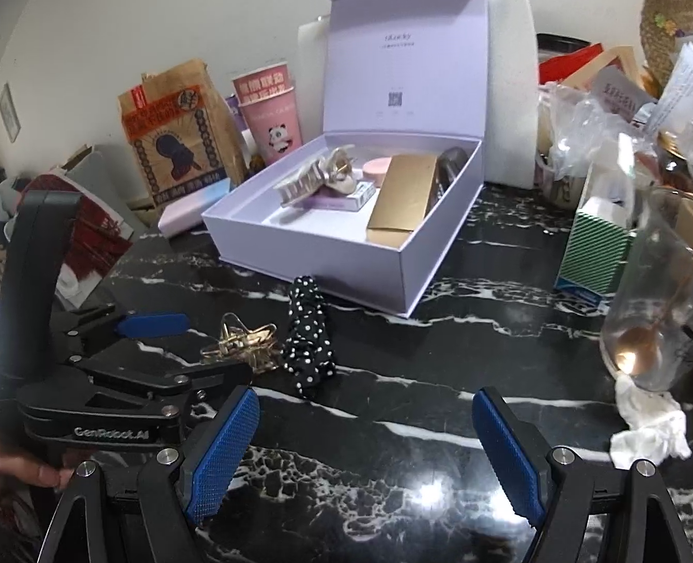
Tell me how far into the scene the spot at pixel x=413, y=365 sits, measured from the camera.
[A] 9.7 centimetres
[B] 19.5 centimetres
[B] 19.5 centimetres
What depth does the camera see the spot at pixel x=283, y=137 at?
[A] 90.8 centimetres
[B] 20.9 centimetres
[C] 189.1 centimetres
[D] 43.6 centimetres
[D] 43.6 centimetres
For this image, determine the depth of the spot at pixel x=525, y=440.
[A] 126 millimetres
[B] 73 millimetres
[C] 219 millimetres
[B] 73 millimetres
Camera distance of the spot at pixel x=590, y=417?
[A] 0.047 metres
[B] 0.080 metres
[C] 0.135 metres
[C] 0.135 metres
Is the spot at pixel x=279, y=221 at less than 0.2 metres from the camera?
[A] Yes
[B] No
[B] No
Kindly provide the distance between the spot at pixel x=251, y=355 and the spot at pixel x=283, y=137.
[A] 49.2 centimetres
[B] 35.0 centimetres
[B] 35.0 centimetres
